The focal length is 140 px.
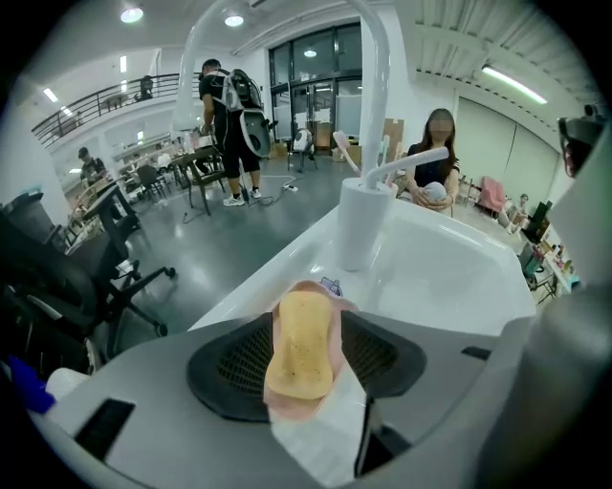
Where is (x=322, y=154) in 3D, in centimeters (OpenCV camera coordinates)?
(48.7, -298.5, 438.2)

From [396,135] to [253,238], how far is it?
4048 millimetres

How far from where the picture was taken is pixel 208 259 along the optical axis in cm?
90.1

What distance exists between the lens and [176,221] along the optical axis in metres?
1.340

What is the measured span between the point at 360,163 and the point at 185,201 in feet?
13.426

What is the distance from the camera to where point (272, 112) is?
4.168 metres

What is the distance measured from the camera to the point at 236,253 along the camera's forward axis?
3.110 feet

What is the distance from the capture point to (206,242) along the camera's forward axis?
3.416ft

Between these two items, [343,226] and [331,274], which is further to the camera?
[331,274]

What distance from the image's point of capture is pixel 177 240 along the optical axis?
106.5 centimetres

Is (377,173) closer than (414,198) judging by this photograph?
Yes

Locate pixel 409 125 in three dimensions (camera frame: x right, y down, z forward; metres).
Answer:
(2.461, -2.857, 2.477)

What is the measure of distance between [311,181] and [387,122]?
2831 millimetres

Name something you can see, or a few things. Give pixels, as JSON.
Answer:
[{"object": "pink dish", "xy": [308, 289]}]

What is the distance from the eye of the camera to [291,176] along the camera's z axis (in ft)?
7.804

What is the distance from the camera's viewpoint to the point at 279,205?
148.1cm

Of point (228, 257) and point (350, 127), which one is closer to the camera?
point (228, 257)

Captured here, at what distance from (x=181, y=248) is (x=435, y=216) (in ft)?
5.082
